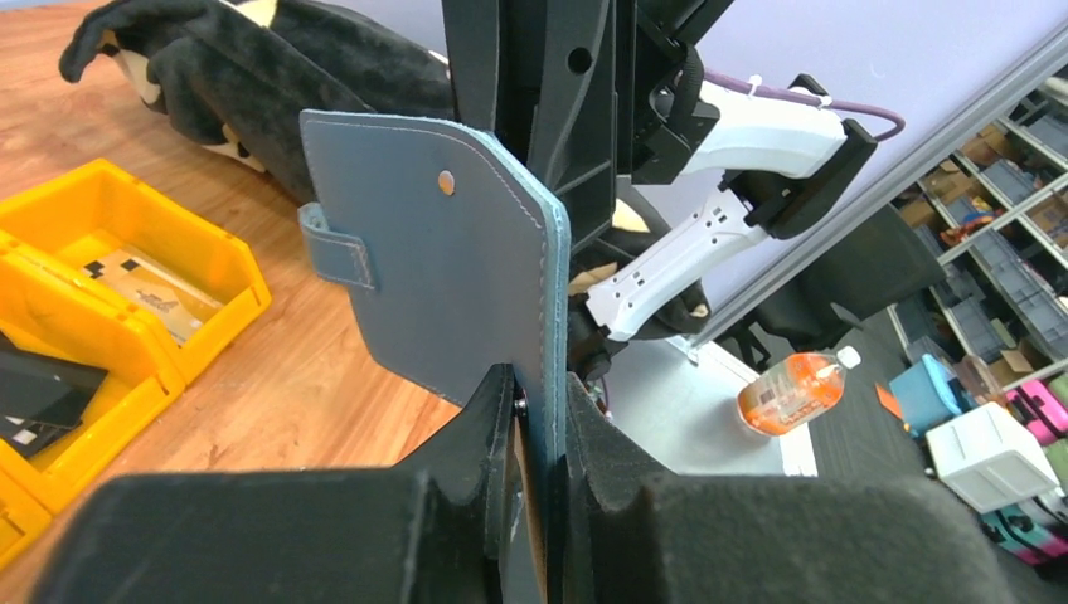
Looking at the orange bottle at <791, 395>, how wide is it?
A. 6.4 in
B. 2.4 in
C. 3.9 in
C

Quick question, how long is the orange bottle at <791, 395>?
A. 8.1 in
B. 15.0 in
A

Let me know the depth of the orange bottle at <791, 395>.
A. 346.2 in
B. 33.9 in
C. 159.6 in
D. 73.6 in
B

